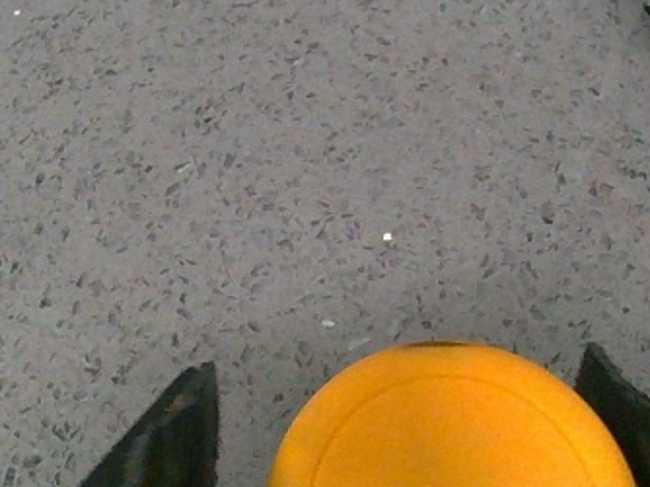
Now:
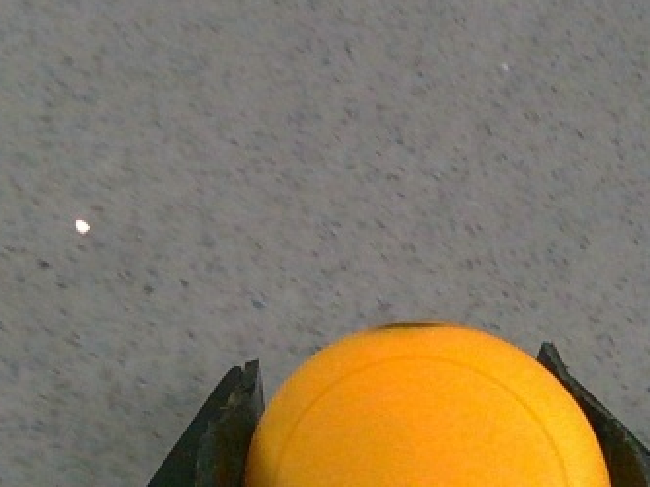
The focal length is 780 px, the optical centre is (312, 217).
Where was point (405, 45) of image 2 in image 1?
out of view
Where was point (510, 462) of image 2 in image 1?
moved
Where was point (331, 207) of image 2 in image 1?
out of view
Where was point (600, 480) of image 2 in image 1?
on the gripper
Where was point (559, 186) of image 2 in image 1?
out of view
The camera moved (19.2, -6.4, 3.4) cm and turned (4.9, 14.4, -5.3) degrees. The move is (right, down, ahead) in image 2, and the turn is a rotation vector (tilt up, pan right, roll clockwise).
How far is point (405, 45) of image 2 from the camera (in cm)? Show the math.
Same point in image 1: out of view, so can't triangulate
Estimated depth ≈ 31.9 cm
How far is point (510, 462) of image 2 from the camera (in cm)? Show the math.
Same point in image 1: it moved, so can't triangulate
Estimated depth ≈ 7.4 cm
